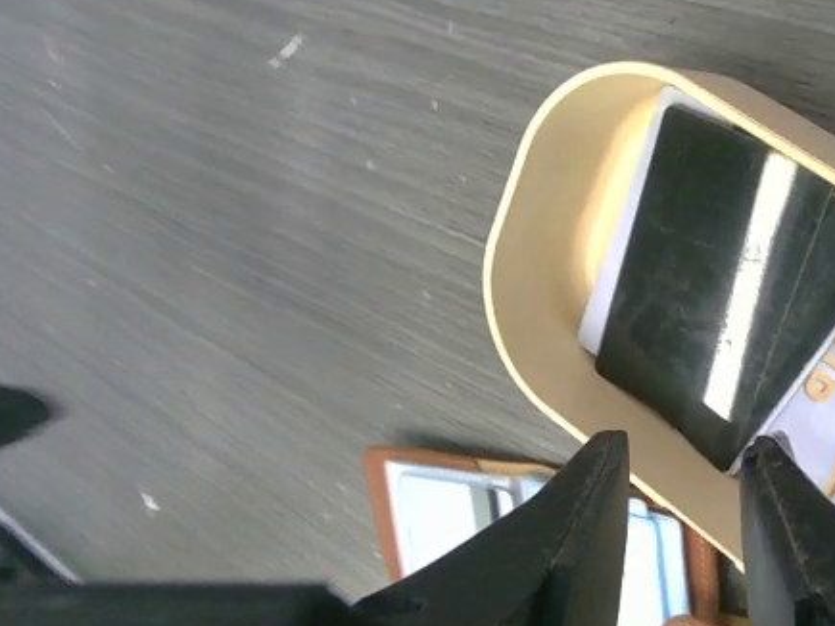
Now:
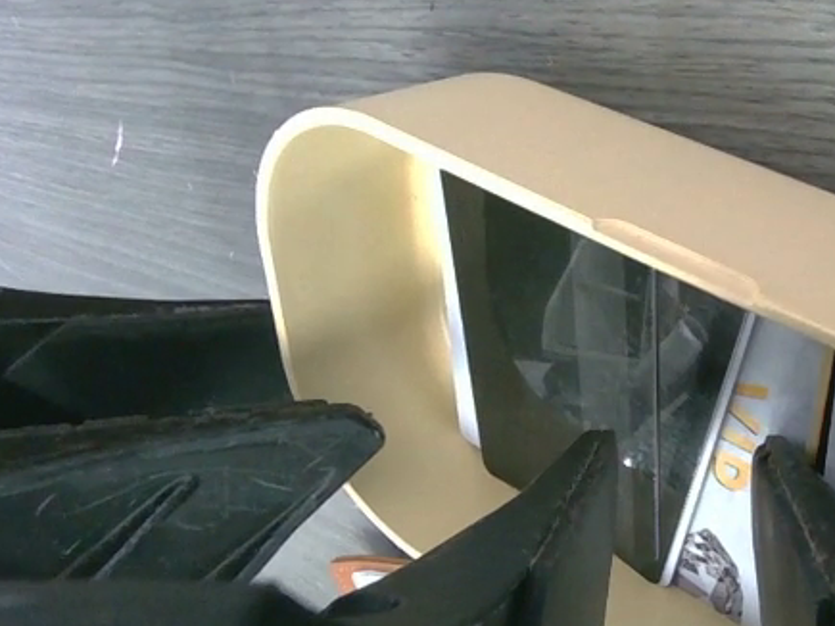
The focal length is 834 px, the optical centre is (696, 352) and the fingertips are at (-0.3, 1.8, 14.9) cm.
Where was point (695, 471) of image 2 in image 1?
[792, 383]
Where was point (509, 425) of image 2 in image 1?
[627, 340]
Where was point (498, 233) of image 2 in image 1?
[691, 184]
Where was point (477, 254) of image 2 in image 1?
[662, 194]
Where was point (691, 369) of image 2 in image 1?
[820, 302]
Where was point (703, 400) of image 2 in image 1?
[821, 326]
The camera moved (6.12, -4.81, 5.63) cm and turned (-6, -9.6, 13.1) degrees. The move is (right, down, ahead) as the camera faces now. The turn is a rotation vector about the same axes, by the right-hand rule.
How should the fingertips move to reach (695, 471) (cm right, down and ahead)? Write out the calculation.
Same point in image 1: (792, 383)
Lens distortion: small
Corrected for the turn = (792, 383) rotated by (6, 9.6, -13.1) degrees = (932, 256)
Shift in x = 932 - 695 = 237 px
Pixels from centre = 932 - 696 = 236 px
Depth = (focal length * move right - pixels from centre * move ahead) / shift = (834 * 6.12 - 236 * 5.63) / 237 = (5104.08 - 1328.68) / 237 = 3775.4 / 237 = 15.9 cm
Right of the camera = (x - centre x) * depth / focal length = (695 - 696) * 15.9 / 834 = 0.0 cm
Down from the camera = (y - centre y) * depth / focal length = (471 - 352) * 15.9 / 834 = 2.3 cm
From the fingertips = (right, down, depth) - fingertips = (0.0, 2.3, 15.9) - (-0.3, 1.8, 14.9) = (0.3, 0.5, 1.0) cm
Between the fingers? maybe
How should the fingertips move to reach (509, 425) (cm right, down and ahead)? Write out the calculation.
Same point in image 1: (627, 340)
Lens distortion: small
Corrected for the turn = (627, 340) rotated by (6, 9.6, -13.1) degrees = (755, 253)
Shift in x = 755 - 509 = 246 px
Pixels from centre = 755 - 696 = 59 px
Depth = (focal length * move right - pixels from centre * move ahead) / shift = (834 * 6.12 - 59 * 5.63) / 246 = (5104.08 - 332.17) / 246 = 4771.91 / 246 = 19.4 cm
Right of the camera = (x - centre x) * depth / focal length = (509 - 696) * 19.4 / 834 = -4.3 cm
Down from the camera = (y - centre y) * depth / focal length = (425 - 352) * 19.4 / 834 = 1.7 cm
From the fingertips = (right, down, depth) - fingertips = (-4.3, 1.7, 19.4) - (-0.3, 1.8, 14.9) = (-4.0, -0.1, 4.5) cm
Between the fingers? no
